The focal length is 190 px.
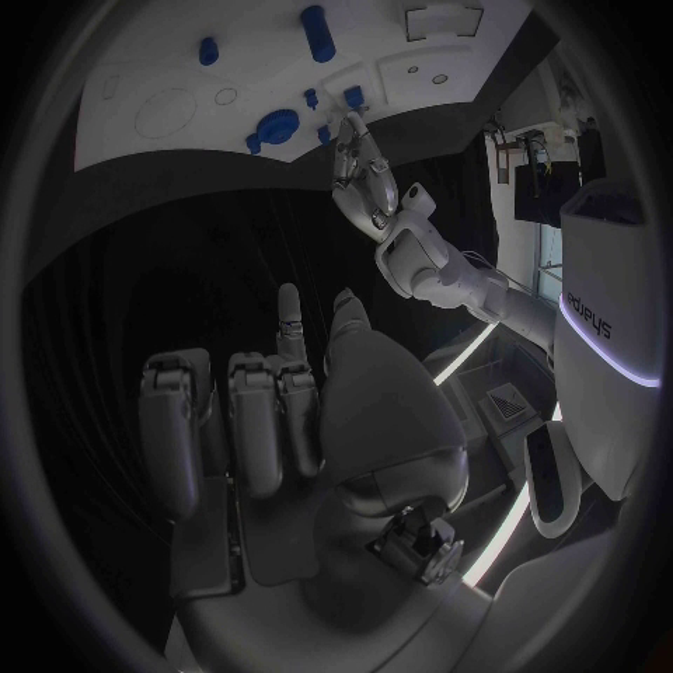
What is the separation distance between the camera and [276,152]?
0.898 feet

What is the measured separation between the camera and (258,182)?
388 mm

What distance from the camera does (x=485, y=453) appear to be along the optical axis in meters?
1.822

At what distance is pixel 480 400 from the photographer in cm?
214.1

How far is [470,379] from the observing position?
2.345 m

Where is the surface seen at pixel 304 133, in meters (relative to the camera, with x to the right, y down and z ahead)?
(-0.046, -0.268, 0.245)

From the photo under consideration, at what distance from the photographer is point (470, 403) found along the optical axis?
2.179m

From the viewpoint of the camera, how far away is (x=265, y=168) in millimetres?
328

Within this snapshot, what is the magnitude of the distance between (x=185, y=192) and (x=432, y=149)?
66.9 cm

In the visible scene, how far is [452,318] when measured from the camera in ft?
4.600

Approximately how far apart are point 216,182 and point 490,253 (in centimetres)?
209.7

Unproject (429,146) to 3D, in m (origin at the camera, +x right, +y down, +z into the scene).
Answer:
(0.288, -0.448, 0.409)

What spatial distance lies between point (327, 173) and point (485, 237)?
1.635 m

